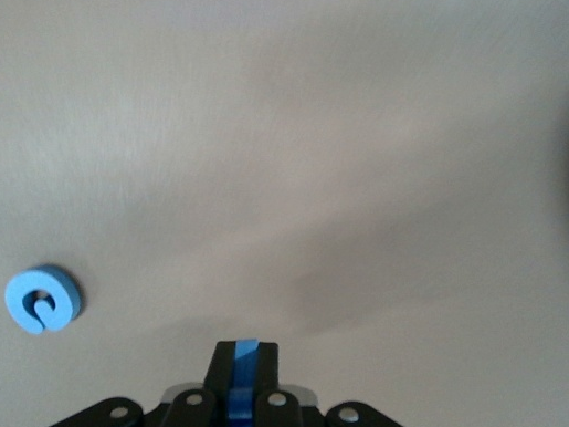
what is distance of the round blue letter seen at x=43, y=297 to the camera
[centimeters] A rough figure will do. 20 cm.
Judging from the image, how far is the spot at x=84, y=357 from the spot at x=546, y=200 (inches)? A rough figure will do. 9 in.
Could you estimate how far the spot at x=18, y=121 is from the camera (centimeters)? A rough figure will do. 18 cm.
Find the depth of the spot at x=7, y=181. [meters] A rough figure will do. 0.19 m.
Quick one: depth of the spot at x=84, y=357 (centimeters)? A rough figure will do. 21 cm.
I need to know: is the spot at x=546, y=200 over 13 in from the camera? No.
